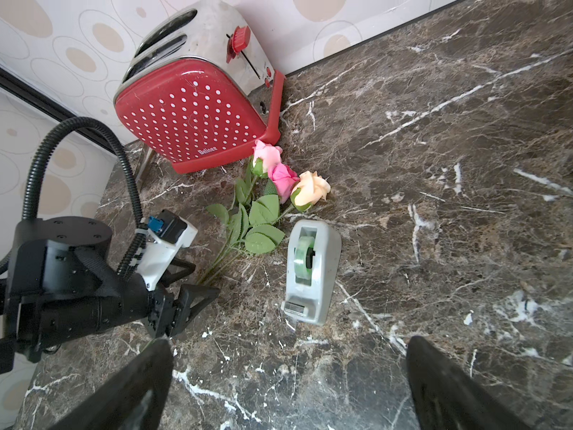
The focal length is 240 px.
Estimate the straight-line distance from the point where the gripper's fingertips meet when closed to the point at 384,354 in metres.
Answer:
0.221

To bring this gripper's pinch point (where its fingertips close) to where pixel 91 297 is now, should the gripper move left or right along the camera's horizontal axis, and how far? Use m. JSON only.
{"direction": "left", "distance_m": 0.216}

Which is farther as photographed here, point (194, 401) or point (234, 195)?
point (234, 195)

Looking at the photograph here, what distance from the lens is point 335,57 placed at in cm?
47.8

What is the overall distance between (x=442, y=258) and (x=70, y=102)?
0.962 metres

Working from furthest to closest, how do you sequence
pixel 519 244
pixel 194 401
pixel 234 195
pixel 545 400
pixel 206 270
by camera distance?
pixel 234 195, pixel 206 270, pixel 194 401, pixel 519 244, pixel 545 400

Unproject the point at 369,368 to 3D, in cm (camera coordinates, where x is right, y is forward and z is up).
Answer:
(9.2, 26.7, -15.8)

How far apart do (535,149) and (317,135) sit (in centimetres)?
28.2

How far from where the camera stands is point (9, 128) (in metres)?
0.621

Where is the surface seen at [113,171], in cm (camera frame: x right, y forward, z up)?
(-54.7, 76.2, 12.8)

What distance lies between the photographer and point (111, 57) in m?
0.567

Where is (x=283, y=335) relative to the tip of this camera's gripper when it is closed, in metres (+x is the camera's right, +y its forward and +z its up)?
(-0.005, 0.228, -0.101)

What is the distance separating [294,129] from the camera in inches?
18.03

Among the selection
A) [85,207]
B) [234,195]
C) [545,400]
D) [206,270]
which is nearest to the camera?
[545,400]

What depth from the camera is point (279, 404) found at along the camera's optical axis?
0.296m

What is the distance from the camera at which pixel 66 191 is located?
0.712 metres

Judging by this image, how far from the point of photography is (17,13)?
0.496 meters

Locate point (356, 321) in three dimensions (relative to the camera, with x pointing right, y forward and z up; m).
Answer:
(0.084, 0.290, -0.119)

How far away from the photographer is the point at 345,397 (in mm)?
267

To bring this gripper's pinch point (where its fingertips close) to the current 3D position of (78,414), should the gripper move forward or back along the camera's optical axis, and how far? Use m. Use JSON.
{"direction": "back", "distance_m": 0.033}

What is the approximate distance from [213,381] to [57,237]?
0.852 ft

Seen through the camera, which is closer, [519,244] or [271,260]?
[519,244]

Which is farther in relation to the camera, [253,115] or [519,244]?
[253,115]

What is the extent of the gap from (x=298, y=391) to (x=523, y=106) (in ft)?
1.391

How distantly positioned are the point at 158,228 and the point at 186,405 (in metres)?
0.248

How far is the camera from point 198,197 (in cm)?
51.5

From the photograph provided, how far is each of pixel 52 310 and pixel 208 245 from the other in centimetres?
23.0
